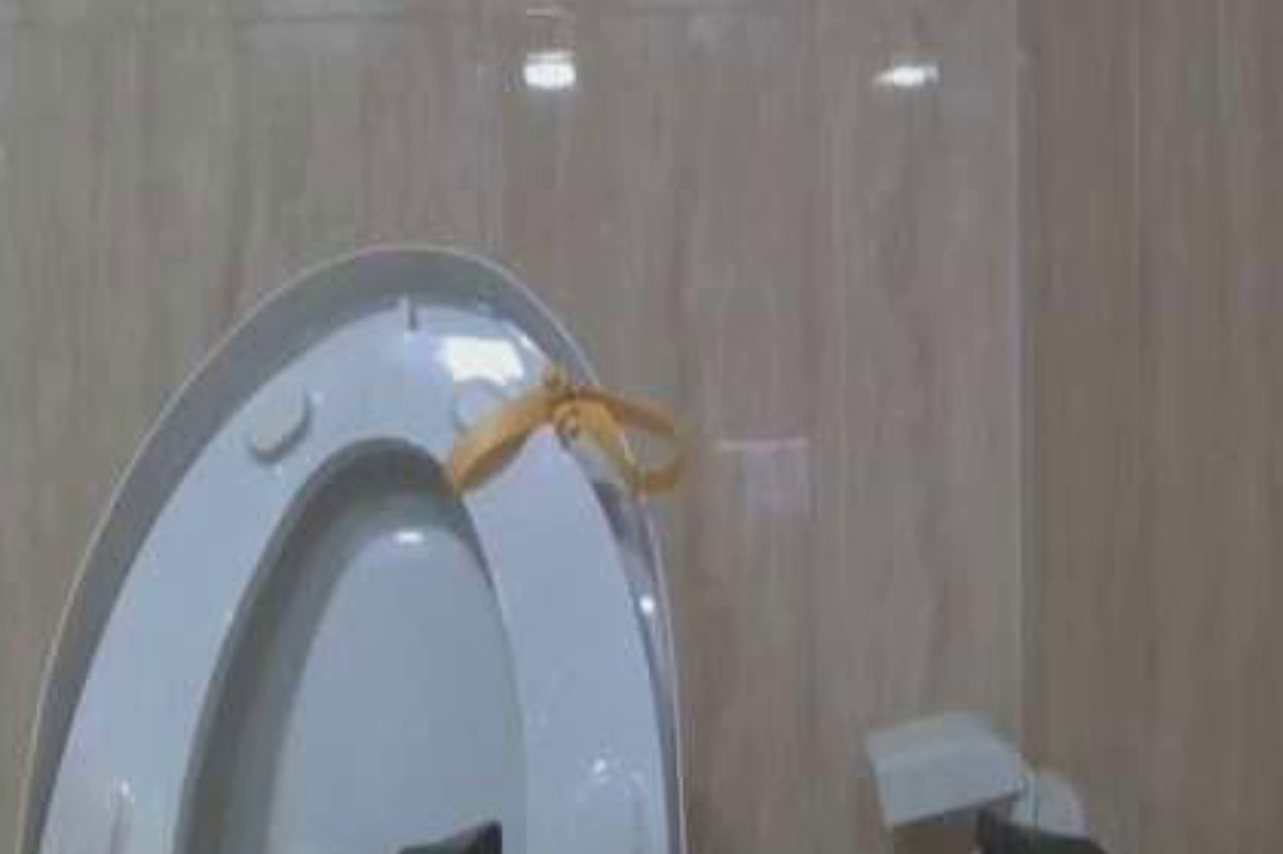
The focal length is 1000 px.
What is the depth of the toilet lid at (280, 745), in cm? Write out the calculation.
Real size ≈ 38.3 cm
Opposite edges: (35, 745), (675, 745)
Size in the image = 675 - 35 = 640 px
Distance from the camera = focal length × real size / size in the image = 1000 × 38.3 / 640 = 59.8 cm
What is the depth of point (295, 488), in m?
0.619
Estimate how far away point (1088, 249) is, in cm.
72.9
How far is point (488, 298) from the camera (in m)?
0.672
